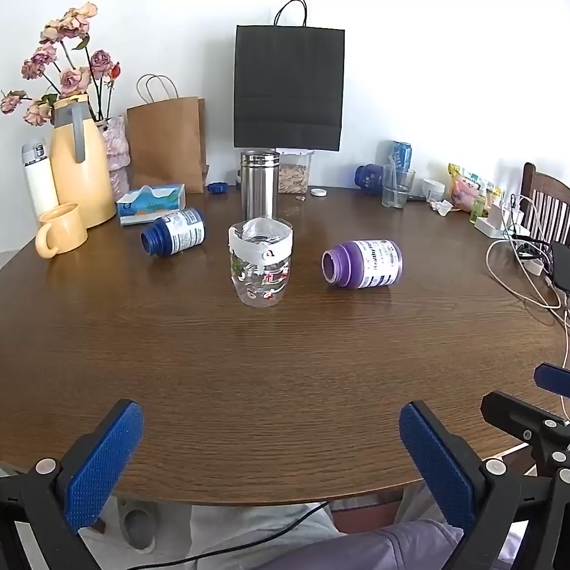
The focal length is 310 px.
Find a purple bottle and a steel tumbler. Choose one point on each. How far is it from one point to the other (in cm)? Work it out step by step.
Purple bottle: pixel (364, 262), depth ≈ 35.7 cm
Steel tumbler: pixel (260, 185), depth ≈ 43.9 cm
Difference across the image ≈ 18.8 cm
Depth difference = 43.9 − 35.7 = 8.2 cm
Distance = √(difference across the image² + depth difference²) = √(18.8² + 8.2²) = 20.5 cm
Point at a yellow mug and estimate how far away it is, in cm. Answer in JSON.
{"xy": [59, 230], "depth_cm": 44.6}
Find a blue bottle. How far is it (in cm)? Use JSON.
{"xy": [174, 231], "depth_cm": 42.2}
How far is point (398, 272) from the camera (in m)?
0.375
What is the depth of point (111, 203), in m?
0.584
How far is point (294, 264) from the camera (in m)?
0.443
